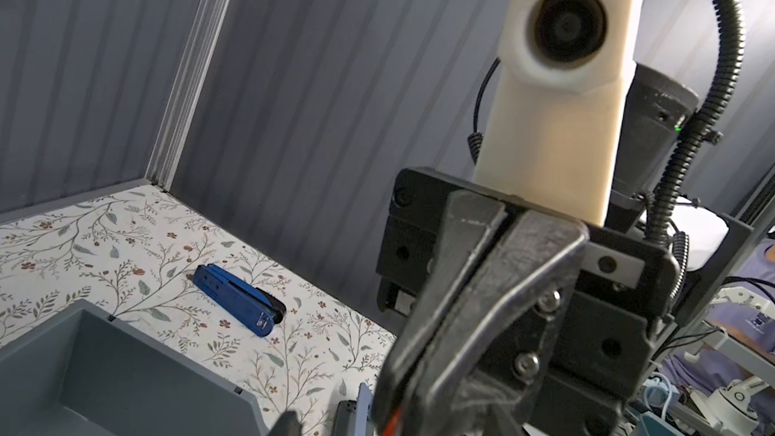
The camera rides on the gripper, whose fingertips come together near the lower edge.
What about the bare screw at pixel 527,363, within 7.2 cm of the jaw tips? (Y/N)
Y

